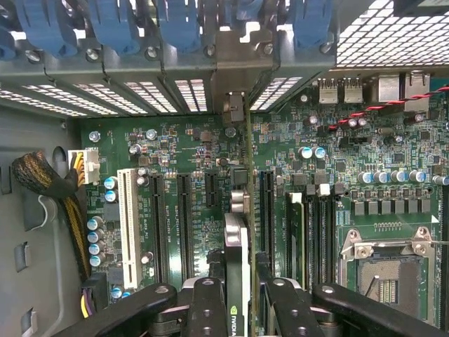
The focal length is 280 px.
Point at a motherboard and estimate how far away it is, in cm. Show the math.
Location: (348, 210)
Edge pixels: (89, 185), (442, 210)
Apparent size = sqrt((442 - 89)^2 + (210 - 185)^2) = 354 px
Actual size ≈ 27.2 cm
Distance = focal length * actual size / apparent size = 280 * 27.2 / 354 = 21.5 cm
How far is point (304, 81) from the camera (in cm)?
11.9
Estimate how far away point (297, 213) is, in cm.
19.0
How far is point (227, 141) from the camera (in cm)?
20.6
